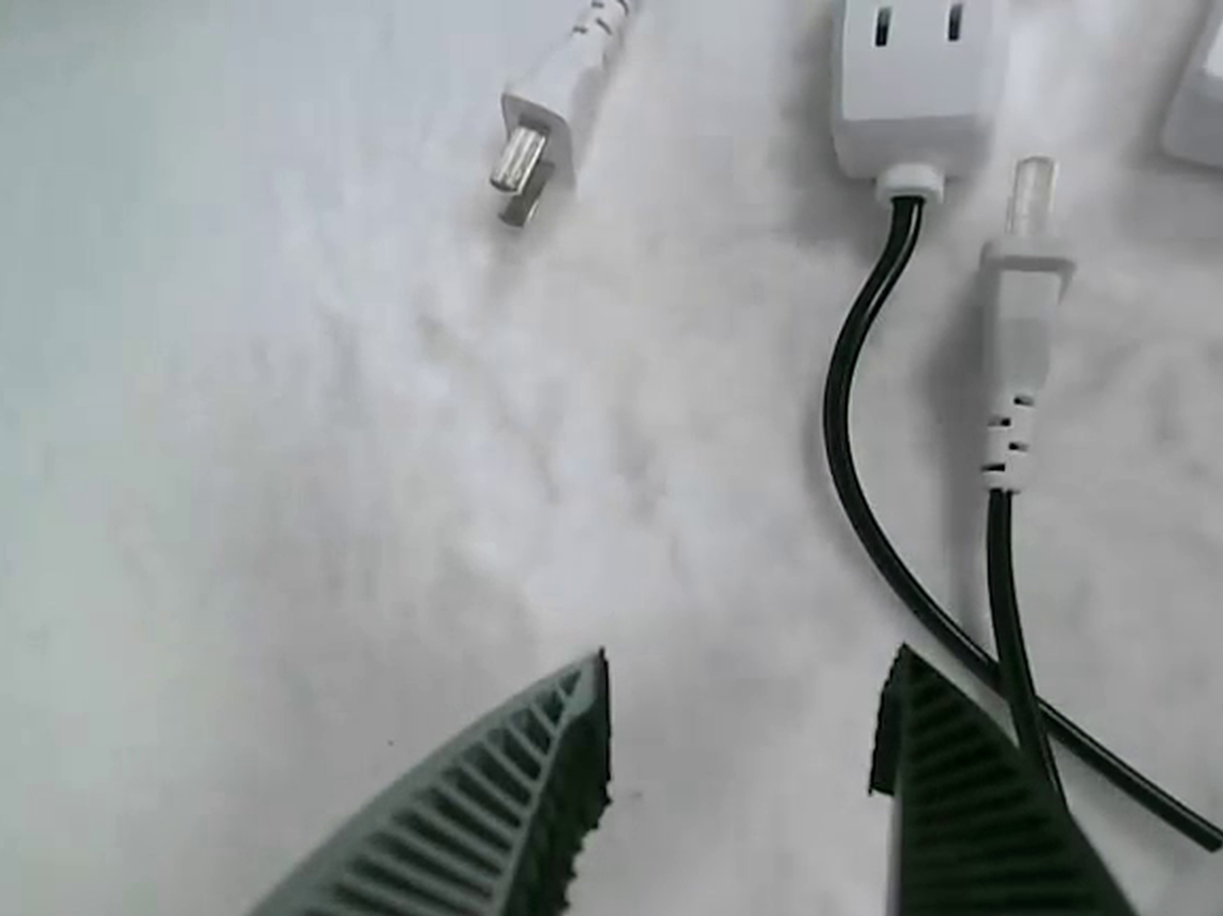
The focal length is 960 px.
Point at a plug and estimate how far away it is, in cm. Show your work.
Location: (916, 62)
Edge pixels: (834, 101), (997, 101)
Size in the image = 997 − 834 = 163 px
True size ≈ 2.3 cm
Depth = focal length × true size / size in the image = 960 × 2.3 / 163 = 13.5 cm
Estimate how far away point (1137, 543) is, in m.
0.137
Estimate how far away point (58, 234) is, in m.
0.200
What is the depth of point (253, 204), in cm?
18.9
